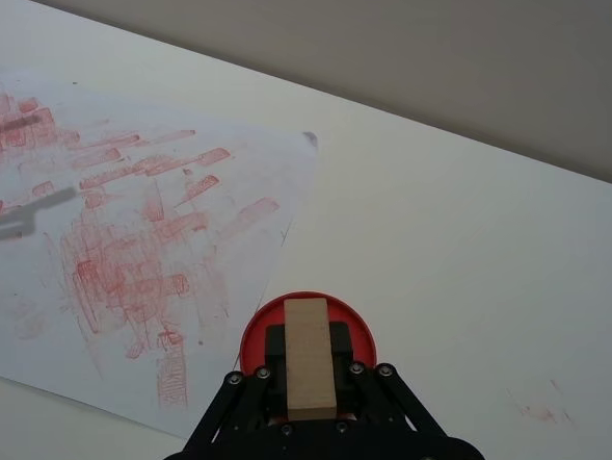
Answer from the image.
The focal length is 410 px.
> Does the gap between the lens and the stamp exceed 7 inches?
No
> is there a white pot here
No
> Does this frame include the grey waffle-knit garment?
No
